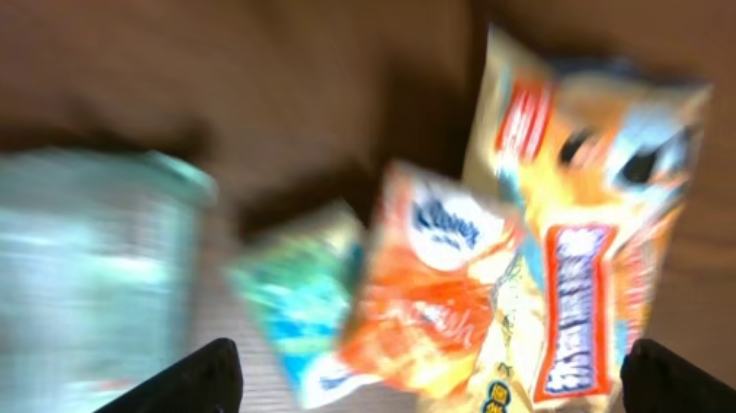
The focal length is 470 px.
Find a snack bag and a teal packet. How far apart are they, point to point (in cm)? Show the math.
Snack bag: at (445, 239), depth: about 15.5 cm
Teal packet: at (294, 274), depth: about 17.4 cm
Offset across the image: about 5.7 cm
Depth offset = 17.4 - 15.5 = 1.9 cm
Distance = sqrt(offset across the image^2 + depth offset^2) = sqrt(5.7^2 + 1.9^2) = 6.0 cm
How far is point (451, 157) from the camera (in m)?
0.215
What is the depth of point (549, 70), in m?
0.182
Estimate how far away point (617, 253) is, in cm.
22.1
